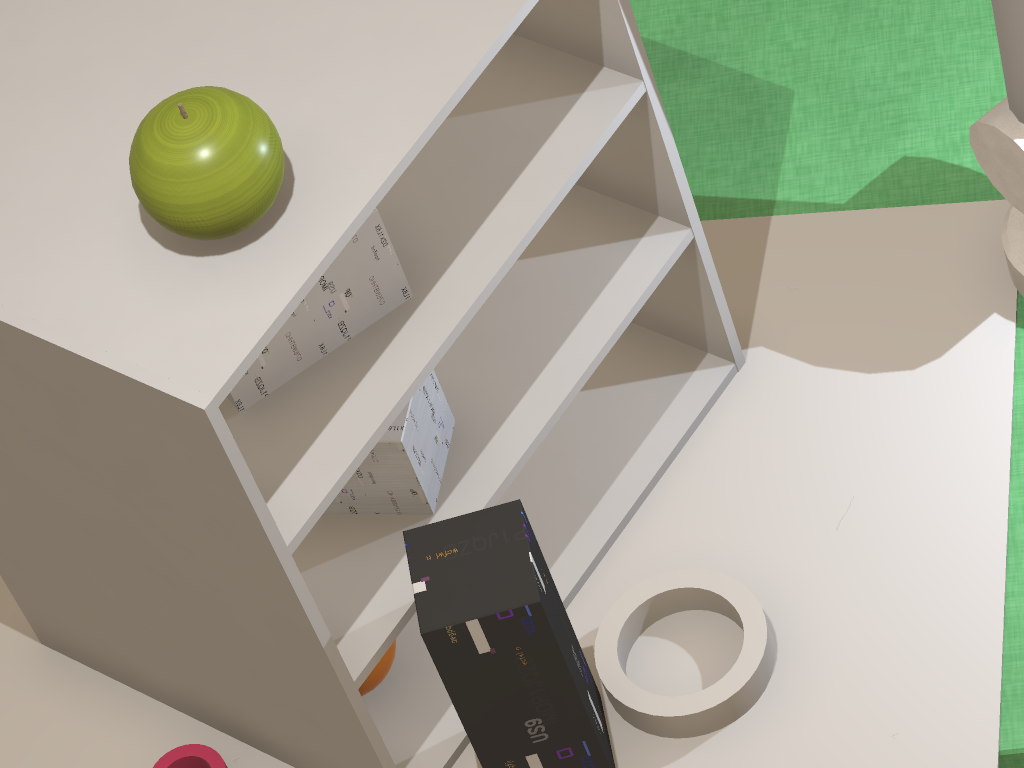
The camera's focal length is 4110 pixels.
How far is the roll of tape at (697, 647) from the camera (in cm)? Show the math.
Physical size ≈ 10.2 cm
Edges: (603, 683), (766, 622)
Size in pixels = √((766 - 603)² + (683 - 622)²) = 174 px
Depth = focal length · physical size / size in pixels = 4110 · 10.2 / 174 = 240.9 cm
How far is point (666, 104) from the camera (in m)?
2.70
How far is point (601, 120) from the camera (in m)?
2.32
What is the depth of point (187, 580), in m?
2.30
